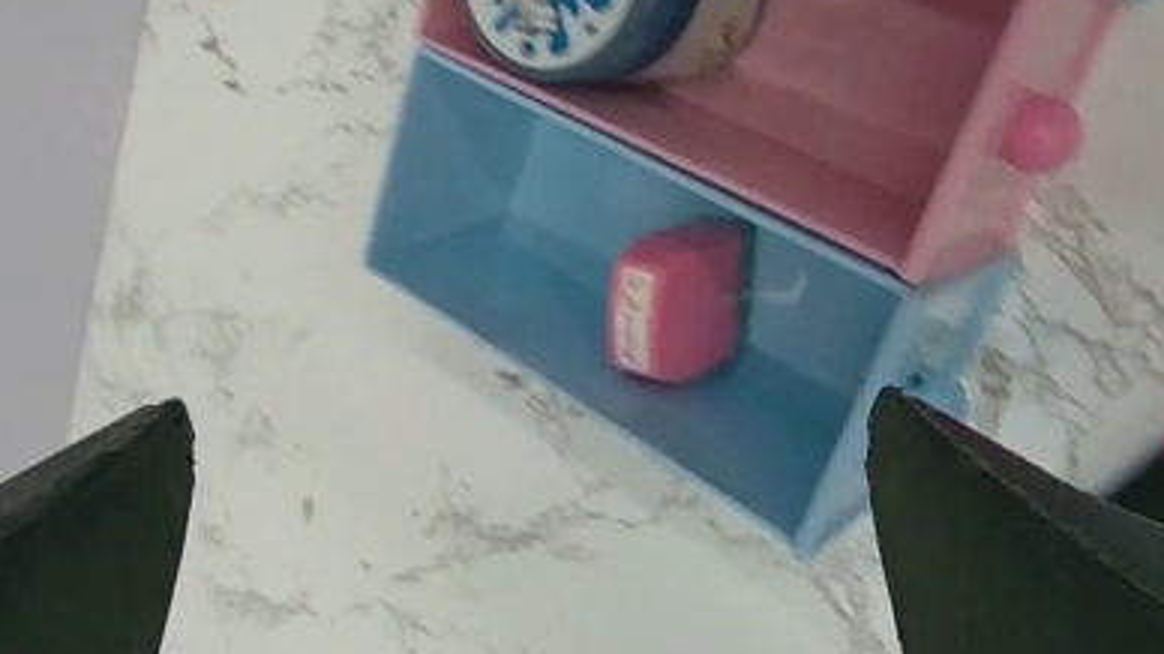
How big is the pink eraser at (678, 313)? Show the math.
Actual span ≈ 4.4 cm
Edge pixels: (678, 229), (678, 382)
Span in the image = 382 - 229 = 153 px
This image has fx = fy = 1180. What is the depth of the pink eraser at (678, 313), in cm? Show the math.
Depth = focal length × actual span / span in the image = 1180 × 4.4 / 153 = 33.9 cm
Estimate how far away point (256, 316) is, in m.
0.515
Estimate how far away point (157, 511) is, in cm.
13.6
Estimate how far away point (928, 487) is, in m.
0.127
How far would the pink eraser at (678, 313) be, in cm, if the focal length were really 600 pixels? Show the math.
Depth = focal length × actual span / span in the image = 600 × 4.4 / 153 = 17.3 cm
